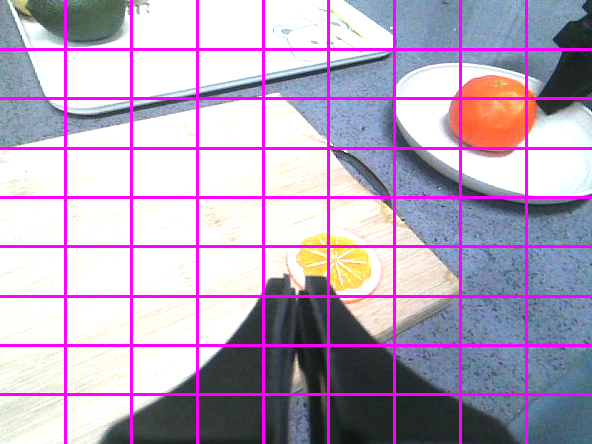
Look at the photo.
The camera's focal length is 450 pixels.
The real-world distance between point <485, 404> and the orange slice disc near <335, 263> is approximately 11.2 cm.
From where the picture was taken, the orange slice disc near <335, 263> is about 28.3 cm away.
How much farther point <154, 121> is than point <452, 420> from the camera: 30.6 cm.
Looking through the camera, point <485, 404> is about 25.1 cm away.
